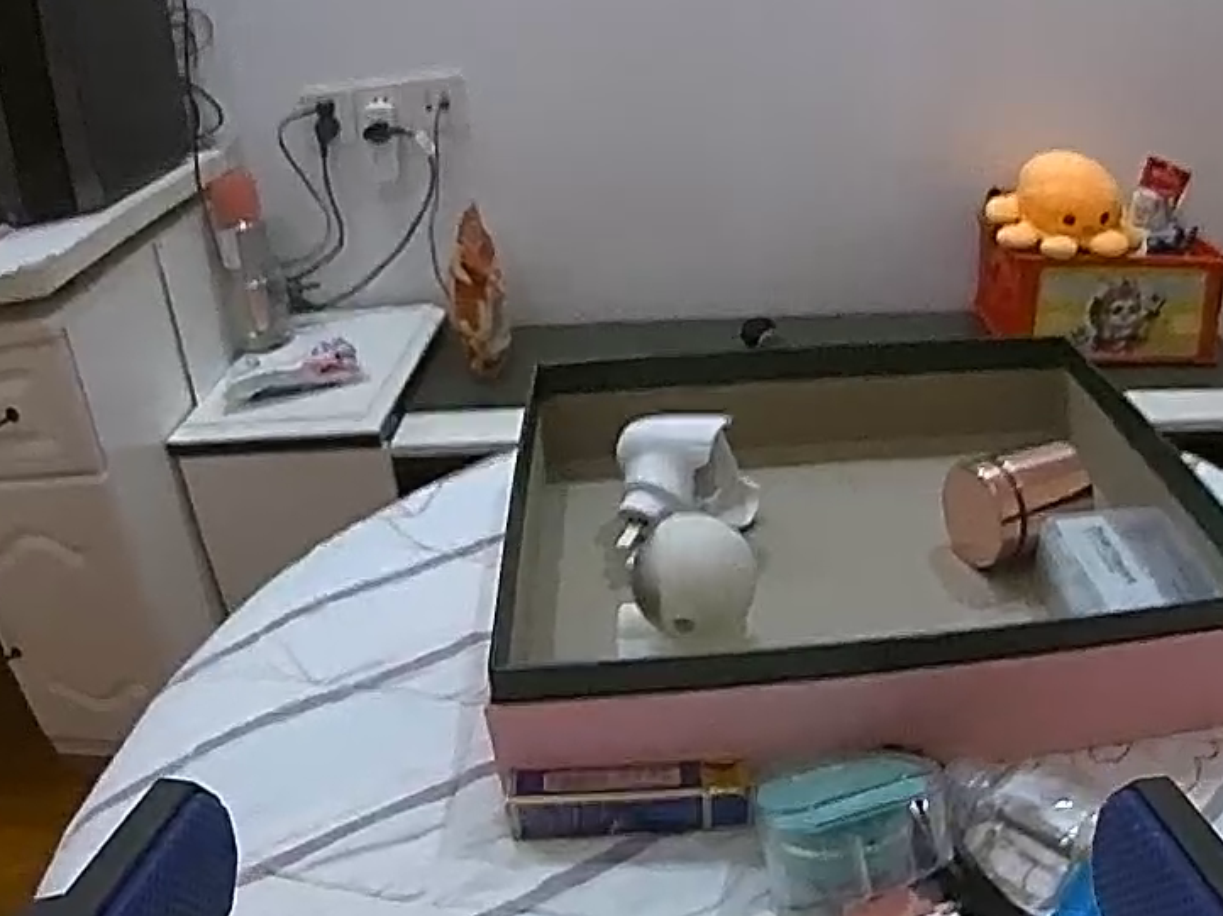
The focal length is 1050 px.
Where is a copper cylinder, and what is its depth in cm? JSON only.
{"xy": [1003, 503], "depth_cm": 40.9}
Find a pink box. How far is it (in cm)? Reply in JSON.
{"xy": [902, 703], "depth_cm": 32.5}
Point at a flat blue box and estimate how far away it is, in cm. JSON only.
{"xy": [630, 796], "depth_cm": 32.2}
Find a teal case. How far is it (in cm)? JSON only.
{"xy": [851, 847], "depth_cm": 27.4}
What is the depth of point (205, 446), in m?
1.235
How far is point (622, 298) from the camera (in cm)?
153.0
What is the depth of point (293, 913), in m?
0.297
